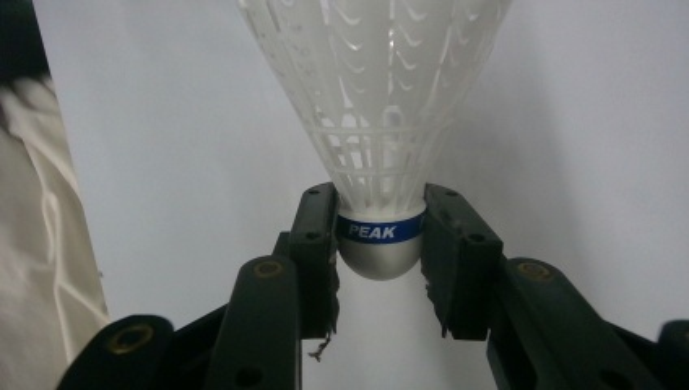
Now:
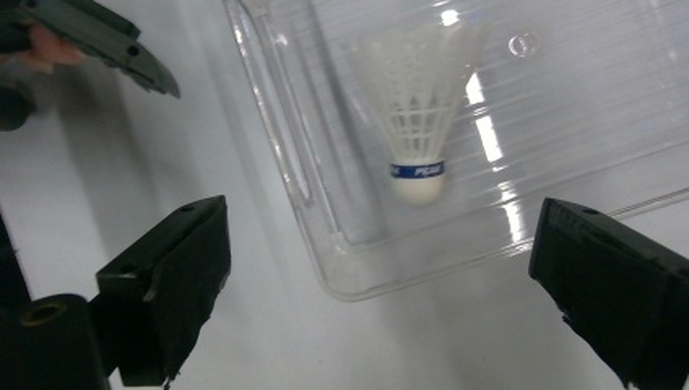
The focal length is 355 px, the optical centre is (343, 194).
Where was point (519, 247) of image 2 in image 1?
out of view
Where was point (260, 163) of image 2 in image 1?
out of view
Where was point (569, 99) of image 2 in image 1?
out of view
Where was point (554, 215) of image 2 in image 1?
on the gripper
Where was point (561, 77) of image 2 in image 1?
out of view
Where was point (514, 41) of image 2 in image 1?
out of view
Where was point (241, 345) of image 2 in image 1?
[232, 42]
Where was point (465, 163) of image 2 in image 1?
out of view
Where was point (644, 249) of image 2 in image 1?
on the gripper
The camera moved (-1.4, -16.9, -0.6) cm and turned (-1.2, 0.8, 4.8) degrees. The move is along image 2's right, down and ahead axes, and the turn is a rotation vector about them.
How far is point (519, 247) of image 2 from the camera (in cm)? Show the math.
In image 1: out of view, so can't triangulate
Estimated depth ≈ 19.0 cm
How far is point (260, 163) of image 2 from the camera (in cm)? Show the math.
In image 1: out of view, so can't triangulate
Estimated depth ≈ 19.6 cm
